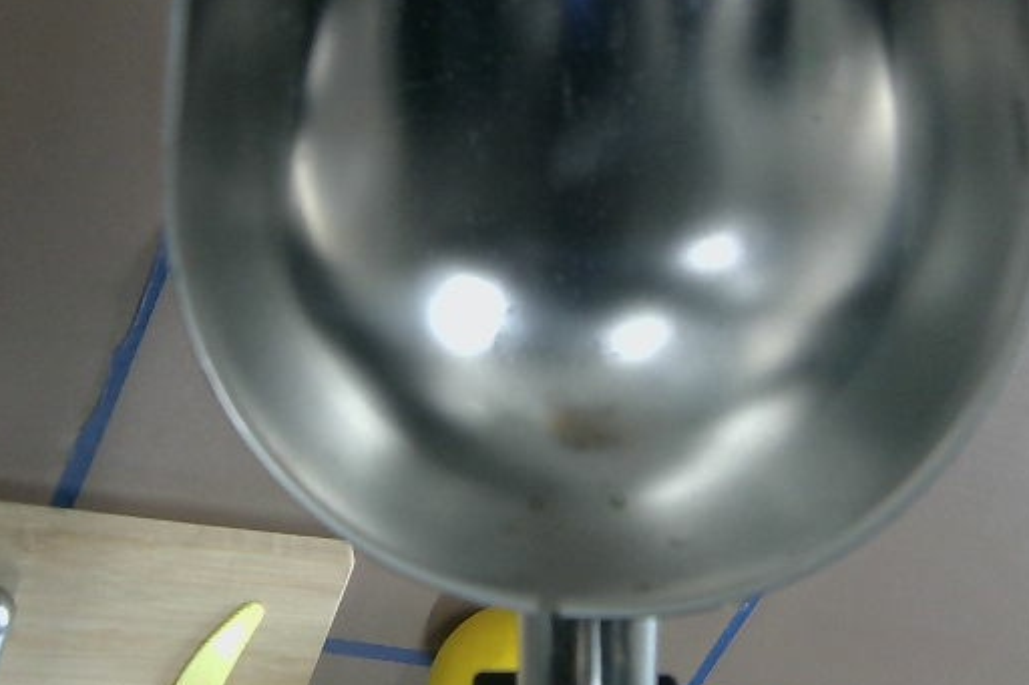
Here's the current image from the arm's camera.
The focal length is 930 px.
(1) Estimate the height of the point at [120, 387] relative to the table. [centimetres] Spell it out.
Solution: Zero centimetres
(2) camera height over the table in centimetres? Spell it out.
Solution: Thirty-seven centimetres
